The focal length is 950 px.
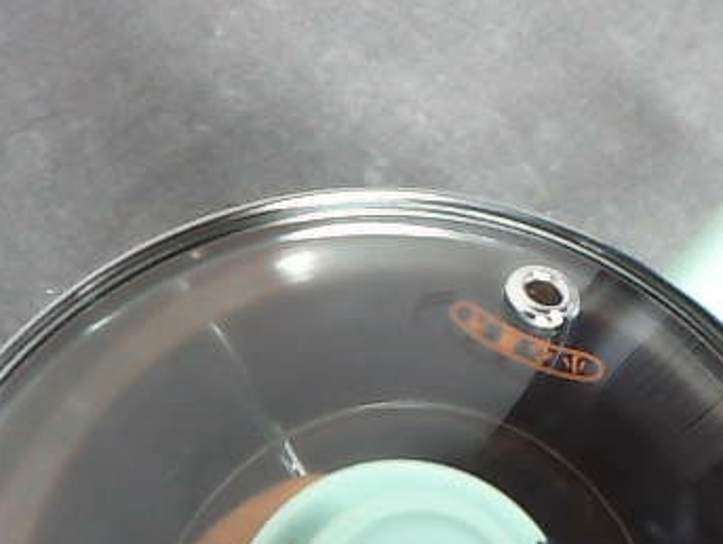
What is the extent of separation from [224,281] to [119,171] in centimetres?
19.4

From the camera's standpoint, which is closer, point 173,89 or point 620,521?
point 620,521

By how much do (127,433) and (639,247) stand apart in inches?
8.57

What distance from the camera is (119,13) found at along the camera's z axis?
37.4 cm

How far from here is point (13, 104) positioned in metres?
0.36

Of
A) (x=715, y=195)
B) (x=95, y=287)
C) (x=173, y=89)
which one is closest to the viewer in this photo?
(x=95, y=287)

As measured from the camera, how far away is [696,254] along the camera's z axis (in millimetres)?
205

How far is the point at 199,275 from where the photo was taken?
16.6cm

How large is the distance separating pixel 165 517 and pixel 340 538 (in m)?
0.07

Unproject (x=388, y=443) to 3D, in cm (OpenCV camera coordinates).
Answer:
(0.5, 3.2, 17.3)

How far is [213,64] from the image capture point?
0.36 meters

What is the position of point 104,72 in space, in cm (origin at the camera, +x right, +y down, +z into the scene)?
(-9.3, -7.2, 36.4)

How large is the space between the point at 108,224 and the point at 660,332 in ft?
0.74

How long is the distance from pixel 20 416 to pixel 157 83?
8.83 inches

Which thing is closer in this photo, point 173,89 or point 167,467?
point 167,467

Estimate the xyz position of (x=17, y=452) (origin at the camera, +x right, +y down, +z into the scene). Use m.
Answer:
(-0.056, 0.029, 0.158)

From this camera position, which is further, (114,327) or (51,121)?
(51,121)

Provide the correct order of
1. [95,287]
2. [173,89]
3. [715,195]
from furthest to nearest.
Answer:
[173,89] > [715,195] > [95,287]

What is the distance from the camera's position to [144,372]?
6.53 inches

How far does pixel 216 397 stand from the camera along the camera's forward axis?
6.68 inches

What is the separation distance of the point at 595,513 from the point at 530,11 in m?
0.25

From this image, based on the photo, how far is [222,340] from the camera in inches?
6.61

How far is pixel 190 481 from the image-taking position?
17.0 cm
